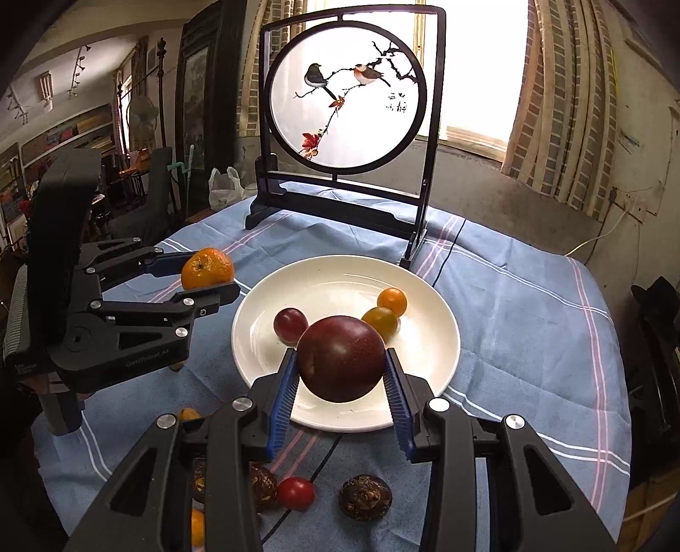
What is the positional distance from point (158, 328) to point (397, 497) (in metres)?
0.218

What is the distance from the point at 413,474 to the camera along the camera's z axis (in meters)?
0.182

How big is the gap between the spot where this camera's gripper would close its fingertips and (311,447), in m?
0.134

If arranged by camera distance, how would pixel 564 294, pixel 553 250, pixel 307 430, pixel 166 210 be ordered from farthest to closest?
pixel 166 210
pixel 553 250
pixel 564 294
pixel 307 430

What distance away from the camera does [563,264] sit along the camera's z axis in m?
0.461

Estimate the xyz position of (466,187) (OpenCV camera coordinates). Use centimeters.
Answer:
(51.2, -42.1, 93.6)

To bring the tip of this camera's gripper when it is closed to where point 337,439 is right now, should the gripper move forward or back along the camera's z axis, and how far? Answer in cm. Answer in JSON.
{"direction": "forward", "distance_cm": 8.2}

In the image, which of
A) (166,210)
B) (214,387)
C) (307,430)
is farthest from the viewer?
(166,210)

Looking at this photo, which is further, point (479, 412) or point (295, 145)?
point (295, 145)

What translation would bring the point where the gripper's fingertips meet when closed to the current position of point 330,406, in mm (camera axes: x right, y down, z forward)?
(-12, 75, 102)

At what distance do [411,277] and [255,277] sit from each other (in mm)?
235

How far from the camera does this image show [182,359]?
11.9 cm

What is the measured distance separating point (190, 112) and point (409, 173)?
4.868ft

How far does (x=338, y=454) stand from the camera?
20.0cm

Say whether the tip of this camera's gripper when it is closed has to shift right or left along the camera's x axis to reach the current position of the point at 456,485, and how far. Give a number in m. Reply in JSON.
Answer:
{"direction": "right", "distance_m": 0.024}

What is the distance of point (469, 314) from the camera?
34.6cm

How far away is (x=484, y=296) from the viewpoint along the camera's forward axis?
37.6 cm

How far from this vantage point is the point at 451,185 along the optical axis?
37.97 inches

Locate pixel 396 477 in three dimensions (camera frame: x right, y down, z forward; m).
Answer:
(0.047, 0.163, 0.180)

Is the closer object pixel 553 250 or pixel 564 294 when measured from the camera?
pixel 564 294

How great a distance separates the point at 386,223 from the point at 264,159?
29.1 centimetres

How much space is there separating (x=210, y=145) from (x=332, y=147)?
4.248 feet

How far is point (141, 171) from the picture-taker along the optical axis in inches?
78.72

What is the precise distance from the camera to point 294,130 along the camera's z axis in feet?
1.387

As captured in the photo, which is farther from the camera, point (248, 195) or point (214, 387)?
point (248, 195)

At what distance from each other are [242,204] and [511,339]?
0.641m

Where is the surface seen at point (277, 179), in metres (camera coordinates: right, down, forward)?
(-0.147, -0.250, 0.548)
